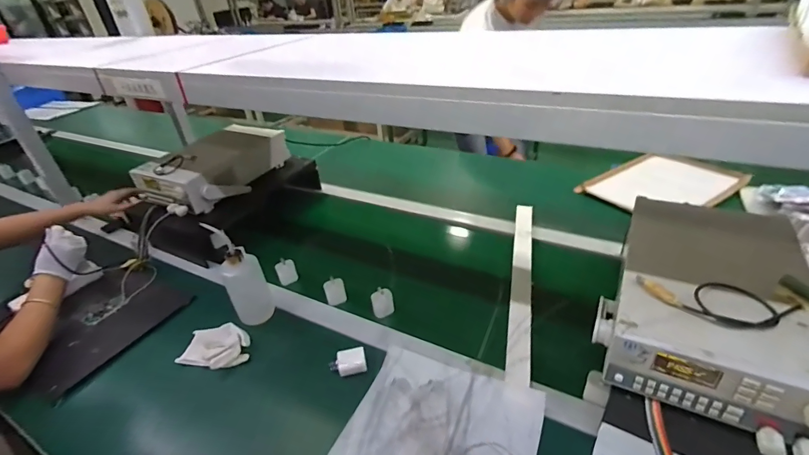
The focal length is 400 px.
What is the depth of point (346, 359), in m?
0.692
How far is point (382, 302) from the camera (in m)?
0.802
